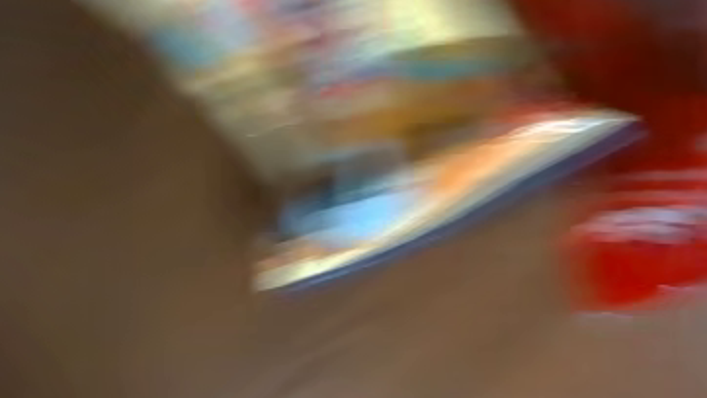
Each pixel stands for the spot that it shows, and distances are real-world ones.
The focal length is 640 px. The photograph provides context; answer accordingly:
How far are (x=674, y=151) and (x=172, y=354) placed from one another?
25.6 cm

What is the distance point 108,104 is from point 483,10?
0.173 metres

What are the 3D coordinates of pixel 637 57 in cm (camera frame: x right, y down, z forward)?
(11.0, -5.5, 25.5)

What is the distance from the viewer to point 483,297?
0.294 metres

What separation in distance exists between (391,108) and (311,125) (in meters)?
0.036

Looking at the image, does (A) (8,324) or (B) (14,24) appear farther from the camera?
(A) (8,324)

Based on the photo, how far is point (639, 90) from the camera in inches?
10.17

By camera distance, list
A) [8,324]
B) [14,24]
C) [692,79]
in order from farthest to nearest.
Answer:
[8,324] → [14,24] → [692,79]

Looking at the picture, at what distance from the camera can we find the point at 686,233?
272 millimetres

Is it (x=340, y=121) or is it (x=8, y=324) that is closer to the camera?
(x=340, y=121)

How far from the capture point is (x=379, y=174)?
28.4 cm

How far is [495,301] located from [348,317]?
0.069 m

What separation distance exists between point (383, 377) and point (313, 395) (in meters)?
0.039

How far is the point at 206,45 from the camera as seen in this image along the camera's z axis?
0.278m

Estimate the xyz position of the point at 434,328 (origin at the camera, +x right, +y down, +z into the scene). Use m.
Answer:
(0.038, 0.062, 0.303)

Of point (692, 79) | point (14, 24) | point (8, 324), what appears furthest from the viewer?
point (8, 324)

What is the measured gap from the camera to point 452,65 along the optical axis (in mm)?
266

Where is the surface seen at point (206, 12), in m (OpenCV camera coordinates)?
(-0.064, -0.081, 0.273)

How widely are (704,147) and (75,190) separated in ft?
0.929

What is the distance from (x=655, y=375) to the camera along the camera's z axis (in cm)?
29.3

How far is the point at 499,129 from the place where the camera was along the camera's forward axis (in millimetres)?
270

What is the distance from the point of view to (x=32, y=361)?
0.346 meters

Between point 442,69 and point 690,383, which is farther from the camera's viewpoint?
point 690,383
